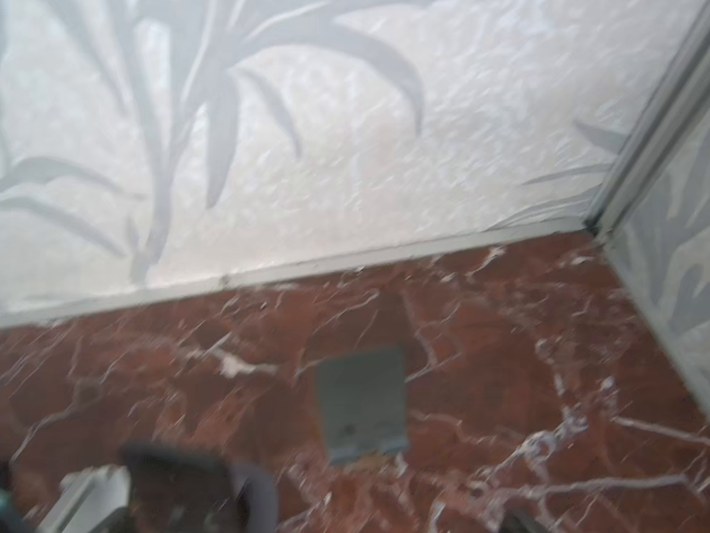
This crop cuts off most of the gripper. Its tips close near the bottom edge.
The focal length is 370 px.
### From the tips of the fingers, how far is it to the grey folding stand at pixel (361,403)? A rough figure will do.
Approx. 20 cm

